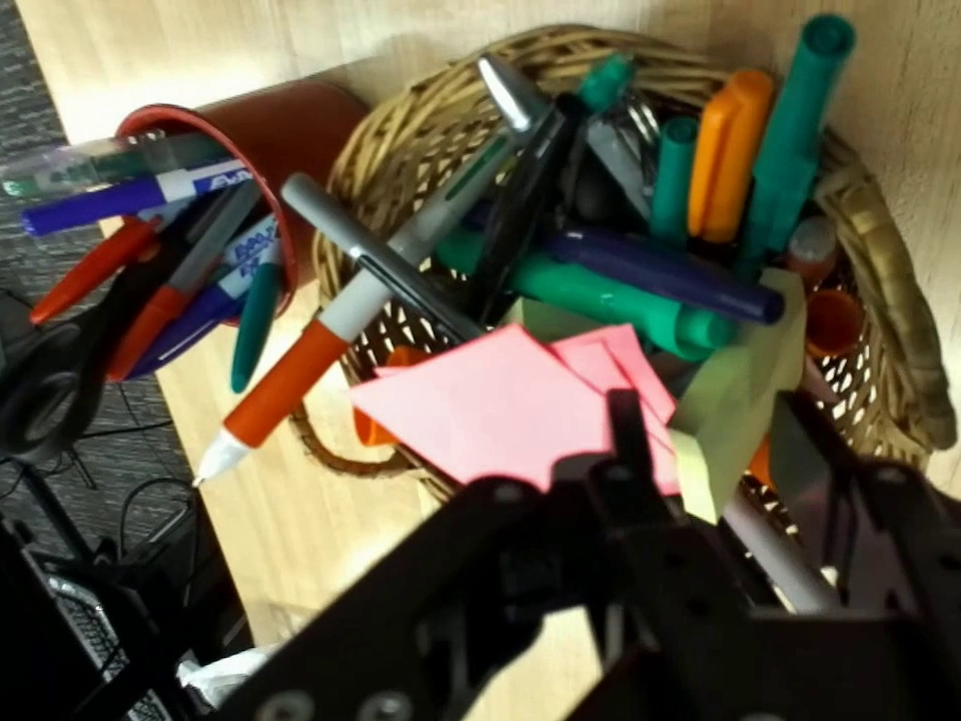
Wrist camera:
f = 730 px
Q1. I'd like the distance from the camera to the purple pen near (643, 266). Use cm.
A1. 16.3 cm.

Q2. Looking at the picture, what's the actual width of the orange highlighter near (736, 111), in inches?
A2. 0.5 in.

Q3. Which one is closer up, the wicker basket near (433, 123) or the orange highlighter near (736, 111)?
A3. The orange highlighter.

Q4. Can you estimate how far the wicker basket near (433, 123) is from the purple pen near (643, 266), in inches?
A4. 2.9 in.

